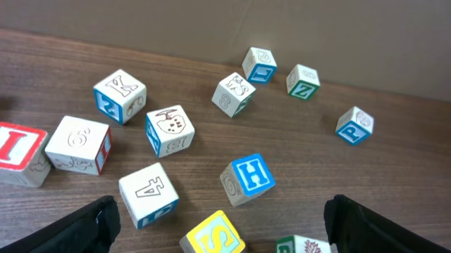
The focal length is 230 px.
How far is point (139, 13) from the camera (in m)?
0.23
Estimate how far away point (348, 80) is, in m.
0.37
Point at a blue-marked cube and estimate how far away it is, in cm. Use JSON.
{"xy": [356, 121], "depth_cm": 26.8}
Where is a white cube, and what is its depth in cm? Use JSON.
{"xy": [149, 195], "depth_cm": 14.9}
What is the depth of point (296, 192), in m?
0.22
